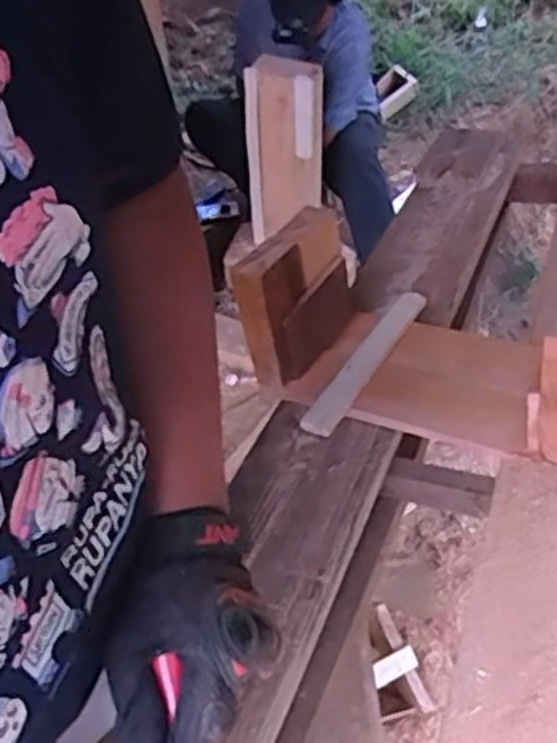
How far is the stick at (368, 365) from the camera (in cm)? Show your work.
Edge pixels: (417, 293), (310, 434)
Real size ≈ 22.4 cm
Apparent size = √((417 - 310)² + (434 - 293)²) = 177 px
Focal length ≈ 780 px
Distance = focal length · real size / apparent size = 780 · 22.4 / 177 = 98.7 cm
